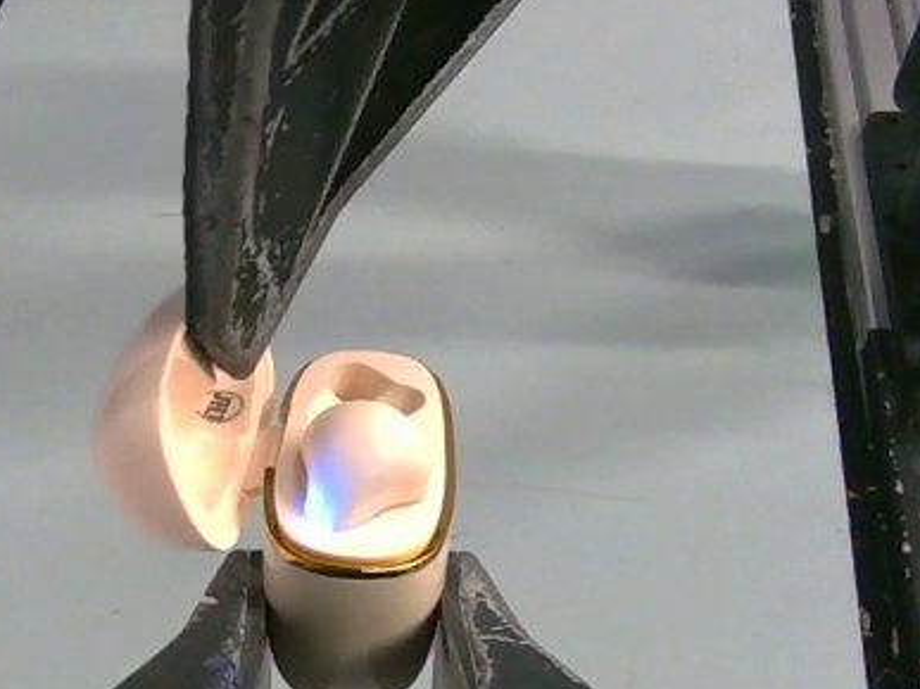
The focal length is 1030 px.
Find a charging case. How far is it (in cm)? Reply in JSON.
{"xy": [198, 452], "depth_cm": 11.9}
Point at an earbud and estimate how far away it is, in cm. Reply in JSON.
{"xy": [360, 445], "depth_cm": 11.8}
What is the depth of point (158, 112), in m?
0.70
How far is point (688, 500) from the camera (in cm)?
49.9
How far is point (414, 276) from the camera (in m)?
0.60
